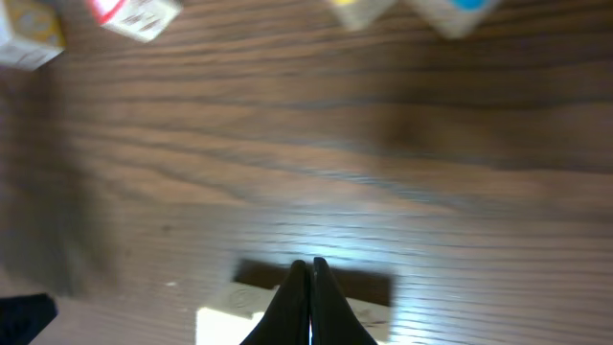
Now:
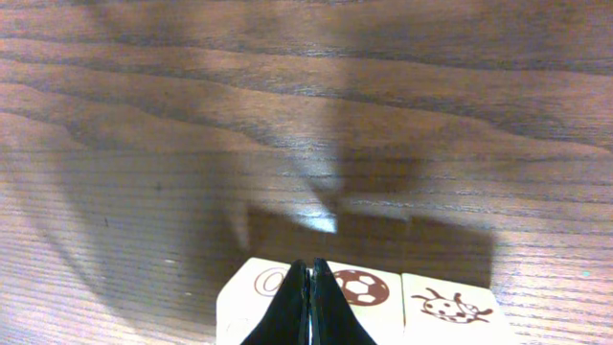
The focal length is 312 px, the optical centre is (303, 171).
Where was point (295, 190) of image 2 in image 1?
[262, 233]
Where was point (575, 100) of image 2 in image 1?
[435, 177]
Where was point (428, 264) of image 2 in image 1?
[351, 288]
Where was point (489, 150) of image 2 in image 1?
[386, 209]
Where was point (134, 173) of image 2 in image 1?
[150, 218]
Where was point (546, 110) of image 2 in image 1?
[419, 183]
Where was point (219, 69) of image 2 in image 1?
[211, 148]
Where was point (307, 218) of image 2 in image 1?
[269, 253]
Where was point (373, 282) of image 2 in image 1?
hidden
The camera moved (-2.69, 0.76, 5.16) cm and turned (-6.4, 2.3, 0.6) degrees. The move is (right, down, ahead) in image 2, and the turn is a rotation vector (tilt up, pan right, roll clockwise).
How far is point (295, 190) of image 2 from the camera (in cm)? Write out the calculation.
Same point in image 1: (262, 233)
Lens distortion: small
Without the rotation = (262, 233) rotated by (6.4, -2.3, -0.6) degrees = (250, 198)
Shift in x = 250 - 295 = -45 px
Pixels from centre = 250 - 303 = -53 px
Depth = (focal length * move right - pixels from centre * move ahead) / shift = (312 * (-2.69) - (-53) * 5.16) / (-45) = (-839.28 - (-273.48)) / (-45) = -565.8 / (-45) = 12.6 cm
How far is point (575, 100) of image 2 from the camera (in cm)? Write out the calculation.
Same point in image 1: (435, 177)
Lens distortion: small
Without the rotation = (435, 177) rotated by (6.4, -2.3, -0.6) degrees = (421, 141)
Shift in x = 421 - 575 = -154 px
Pixels from centre = 421 - 303 = 118 px
Depth = (focal length * move right - pixels from centre * move ahead) / shift = (312 * (-2.69) - 118 * 5.16) / (-154) = (-839.28 - 608.88) / (-154) = -1448.16 / (-154) = 9.4 cm
